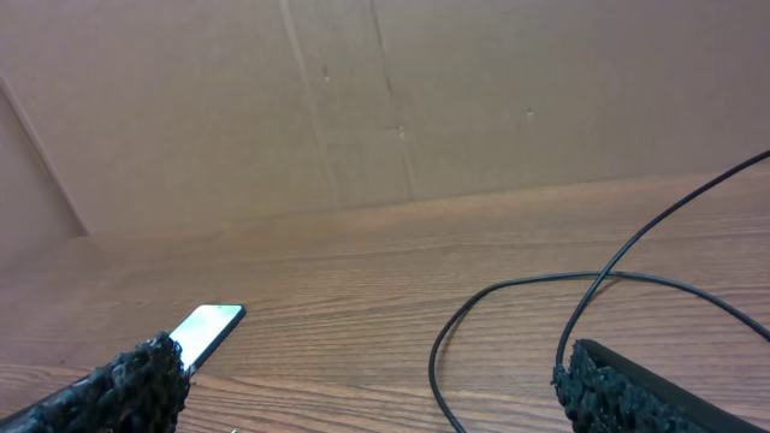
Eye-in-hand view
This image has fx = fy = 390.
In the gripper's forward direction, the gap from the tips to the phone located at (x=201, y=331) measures 27.7 centimeters.
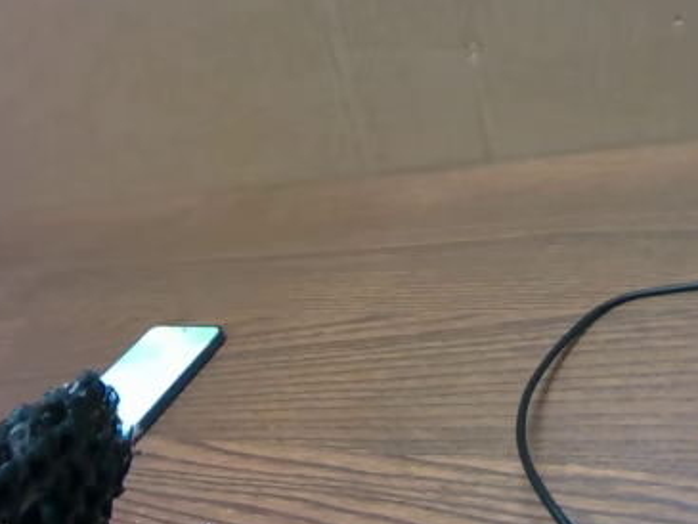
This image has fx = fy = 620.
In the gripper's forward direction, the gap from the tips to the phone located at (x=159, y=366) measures 27.8 centimeters.
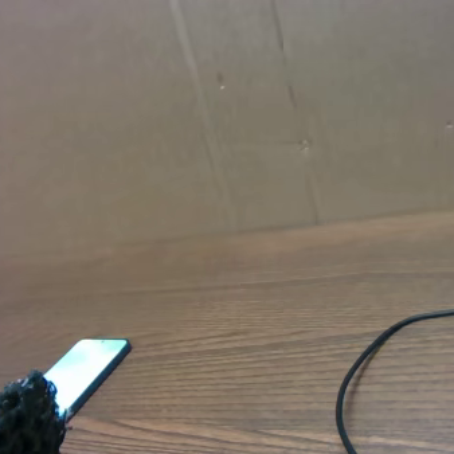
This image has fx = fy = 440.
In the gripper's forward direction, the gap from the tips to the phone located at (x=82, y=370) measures 27.5 centimeters.
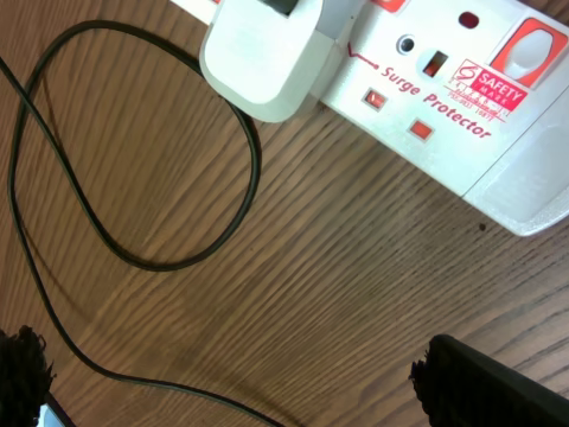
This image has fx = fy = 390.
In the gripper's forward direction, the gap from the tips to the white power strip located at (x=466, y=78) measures 7.6 centimeters.
